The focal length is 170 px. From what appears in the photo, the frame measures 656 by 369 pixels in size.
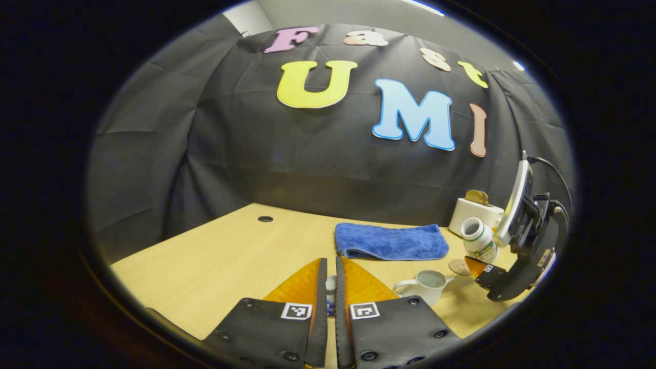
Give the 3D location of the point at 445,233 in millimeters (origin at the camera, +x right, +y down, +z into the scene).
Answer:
(512, 231, 589)

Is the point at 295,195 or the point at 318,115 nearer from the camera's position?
the point at 318,115

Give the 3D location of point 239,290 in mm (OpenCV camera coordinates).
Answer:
(-164, 206, 202)

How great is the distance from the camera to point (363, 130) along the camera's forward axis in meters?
0.642

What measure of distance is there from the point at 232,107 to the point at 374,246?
868 mm

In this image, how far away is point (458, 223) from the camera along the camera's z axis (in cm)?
56.3

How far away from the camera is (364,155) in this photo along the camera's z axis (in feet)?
2.163

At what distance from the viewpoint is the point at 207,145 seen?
620 mm

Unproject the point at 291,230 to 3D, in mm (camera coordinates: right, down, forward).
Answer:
(-136, 162, 537)

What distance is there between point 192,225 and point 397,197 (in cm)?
107.8

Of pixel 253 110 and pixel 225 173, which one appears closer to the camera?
pixel 253 110

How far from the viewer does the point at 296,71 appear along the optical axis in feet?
1.941

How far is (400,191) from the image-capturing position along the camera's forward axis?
67.1 centimetres

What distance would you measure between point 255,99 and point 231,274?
0.768 meters

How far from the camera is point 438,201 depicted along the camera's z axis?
2.154ft

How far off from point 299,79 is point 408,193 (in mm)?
775

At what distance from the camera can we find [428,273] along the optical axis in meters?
0.221

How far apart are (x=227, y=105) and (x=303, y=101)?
38.3 cm

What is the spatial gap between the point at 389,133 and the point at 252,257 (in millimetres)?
686

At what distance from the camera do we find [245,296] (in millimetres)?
193
